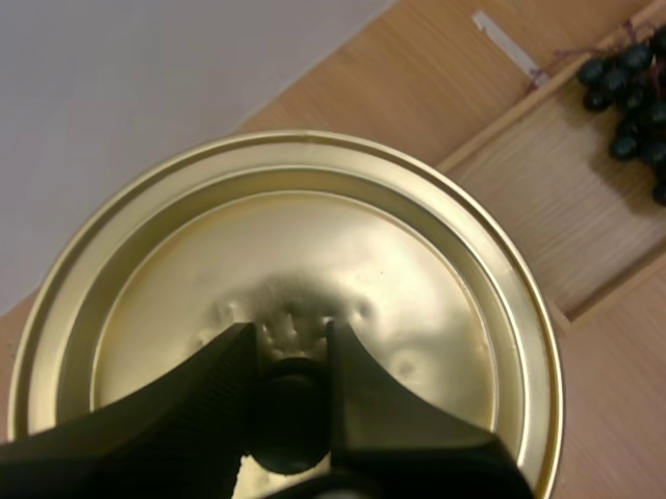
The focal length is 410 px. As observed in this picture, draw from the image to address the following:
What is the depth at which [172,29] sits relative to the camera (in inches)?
12.50

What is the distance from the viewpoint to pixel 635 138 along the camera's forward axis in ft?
0.94

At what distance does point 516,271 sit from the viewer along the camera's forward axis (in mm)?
132

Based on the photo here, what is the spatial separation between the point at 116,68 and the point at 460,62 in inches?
11.20

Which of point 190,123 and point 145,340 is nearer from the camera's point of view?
point 145,340

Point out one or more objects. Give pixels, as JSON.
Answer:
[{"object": "dark knob", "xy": [289, 417]}]

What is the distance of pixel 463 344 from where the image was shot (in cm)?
14.1

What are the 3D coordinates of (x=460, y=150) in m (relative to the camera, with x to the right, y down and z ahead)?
(0.093, -0.076, 0.314)

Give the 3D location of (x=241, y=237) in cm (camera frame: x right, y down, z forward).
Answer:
(-3.4, -0.4, 14.1)

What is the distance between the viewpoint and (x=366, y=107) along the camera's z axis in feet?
1.16

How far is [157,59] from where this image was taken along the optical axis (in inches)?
12.70

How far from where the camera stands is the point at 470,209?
133mm

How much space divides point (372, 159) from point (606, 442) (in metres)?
0.30

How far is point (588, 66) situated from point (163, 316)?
330 millimetres

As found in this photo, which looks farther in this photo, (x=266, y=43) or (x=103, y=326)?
(x=266, y=43)

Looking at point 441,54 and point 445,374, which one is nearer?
point 445,374

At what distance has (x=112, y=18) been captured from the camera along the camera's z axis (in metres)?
0.31

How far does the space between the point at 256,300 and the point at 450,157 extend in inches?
8.90
